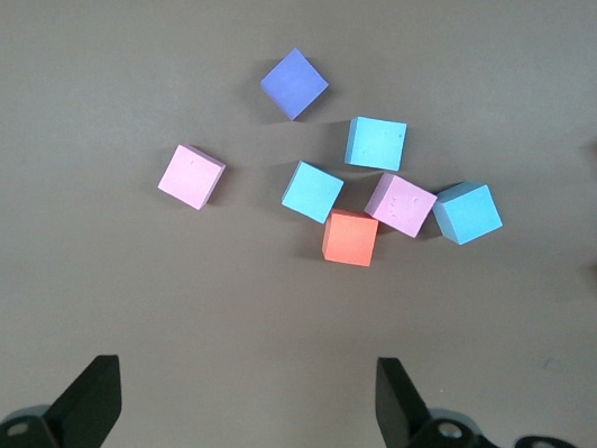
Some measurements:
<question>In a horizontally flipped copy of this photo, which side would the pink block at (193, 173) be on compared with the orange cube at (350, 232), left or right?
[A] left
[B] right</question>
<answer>B</answer>
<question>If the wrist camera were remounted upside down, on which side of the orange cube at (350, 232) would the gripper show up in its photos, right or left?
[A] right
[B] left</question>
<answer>A</answer>
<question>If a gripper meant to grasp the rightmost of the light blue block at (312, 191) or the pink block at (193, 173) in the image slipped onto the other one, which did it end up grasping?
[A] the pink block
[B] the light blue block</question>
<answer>A</answer>
